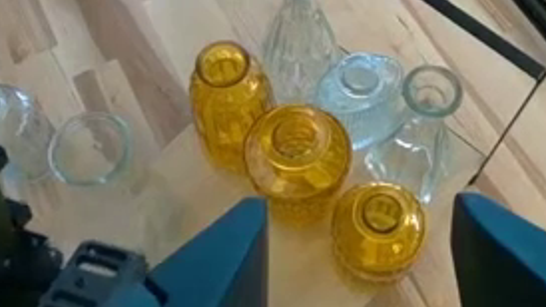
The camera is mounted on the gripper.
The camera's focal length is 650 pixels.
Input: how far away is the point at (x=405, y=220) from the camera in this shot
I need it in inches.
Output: 15.6
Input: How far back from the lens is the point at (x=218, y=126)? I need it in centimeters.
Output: 45.5
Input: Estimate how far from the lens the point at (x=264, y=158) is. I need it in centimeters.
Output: 42.0
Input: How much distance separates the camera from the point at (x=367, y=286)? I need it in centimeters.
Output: 47.4
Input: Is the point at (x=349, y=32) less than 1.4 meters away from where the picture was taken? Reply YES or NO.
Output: YES
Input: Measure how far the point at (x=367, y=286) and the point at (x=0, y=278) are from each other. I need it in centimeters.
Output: 25.5
